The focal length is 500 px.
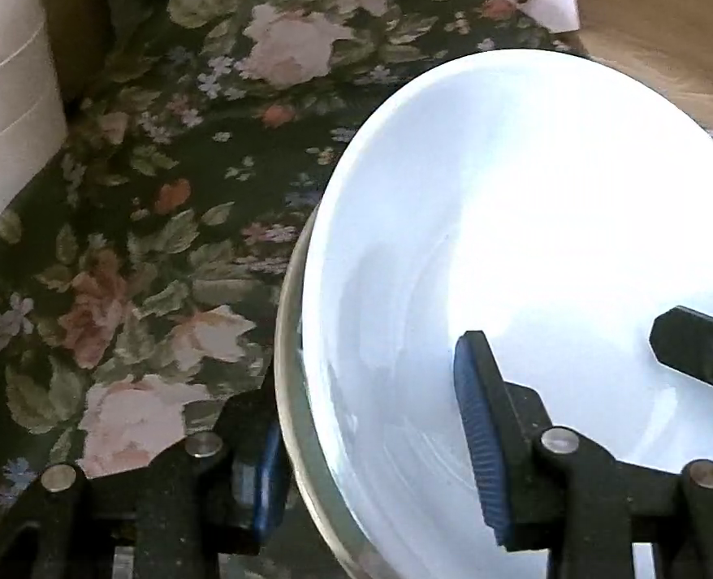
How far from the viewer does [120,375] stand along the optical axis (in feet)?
0.633

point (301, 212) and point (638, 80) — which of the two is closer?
point (301, 212)

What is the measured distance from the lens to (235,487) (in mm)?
76

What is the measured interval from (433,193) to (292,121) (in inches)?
7.94

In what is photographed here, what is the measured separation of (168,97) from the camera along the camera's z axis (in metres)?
0.275

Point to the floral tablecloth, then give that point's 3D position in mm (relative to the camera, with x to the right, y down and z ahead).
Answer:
[125, 283], at (-116, 0, 231)

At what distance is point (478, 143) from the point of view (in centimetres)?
12.9

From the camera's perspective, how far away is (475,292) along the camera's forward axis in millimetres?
138

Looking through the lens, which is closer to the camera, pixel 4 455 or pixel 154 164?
pixel 4 455

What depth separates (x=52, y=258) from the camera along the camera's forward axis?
187 millimetres

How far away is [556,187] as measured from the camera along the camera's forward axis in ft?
0.467

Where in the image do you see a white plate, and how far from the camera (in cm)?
(546, 248), 14.6 cm

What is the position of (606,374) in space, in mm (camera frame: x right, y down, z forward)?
(76, 28, 139)

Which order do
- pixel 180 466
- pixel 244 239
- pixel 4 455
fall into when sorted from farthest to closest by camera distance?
pixel 244 239
pixel 4 455
pixel 180 466

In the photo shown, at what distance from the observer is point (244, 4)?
9.34 inches

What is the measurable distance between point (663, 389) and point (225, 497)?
0.134 m

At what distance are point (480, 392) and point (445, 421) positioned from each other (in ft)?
0.089

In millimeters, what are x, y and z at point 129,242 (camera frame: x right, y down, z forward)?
(-120, -22, 244)

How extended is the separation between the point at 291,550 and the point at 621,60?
473 millimetres
